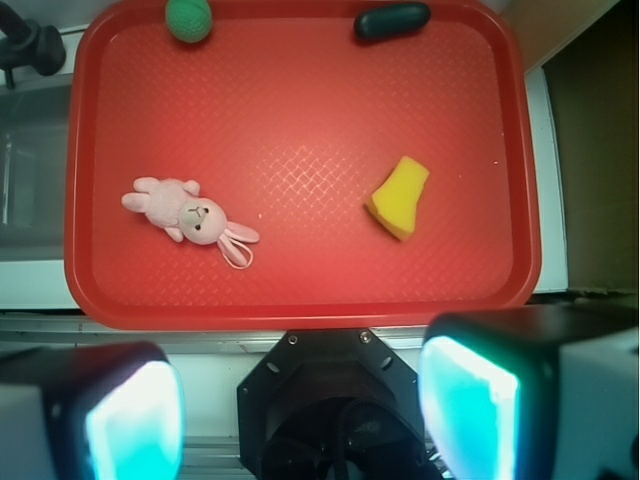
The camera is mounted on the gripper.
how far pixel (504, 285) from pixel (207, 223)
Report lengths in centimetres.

around 26.0 cm

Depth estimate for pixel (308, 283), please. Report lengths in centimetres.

around 28.4 cm

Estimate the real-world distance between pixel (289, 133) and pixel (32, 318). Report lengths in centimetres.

around 29.0 cm

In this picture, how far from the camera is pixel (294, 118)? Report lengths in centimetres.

around 29.2 cm

